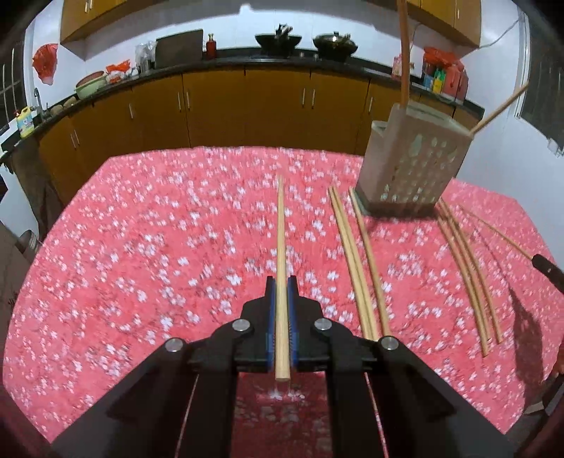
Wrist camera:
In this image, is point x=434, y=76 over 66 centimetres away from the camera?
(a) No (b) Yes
b

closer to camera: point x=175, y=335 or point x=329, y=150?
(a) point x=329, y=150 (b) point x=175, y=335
b

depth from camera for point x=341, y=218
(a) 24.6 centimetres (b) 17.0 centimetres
a

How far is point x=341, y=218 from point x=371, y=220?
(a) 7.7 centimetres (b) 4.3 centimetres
b

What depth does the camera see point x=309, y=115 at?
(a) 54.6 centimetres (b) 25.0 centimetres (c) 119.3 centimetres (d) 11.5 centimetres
c

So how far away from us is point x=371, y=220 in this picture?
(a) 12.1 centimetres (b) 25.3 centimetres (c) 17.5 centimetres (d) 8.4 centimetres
b

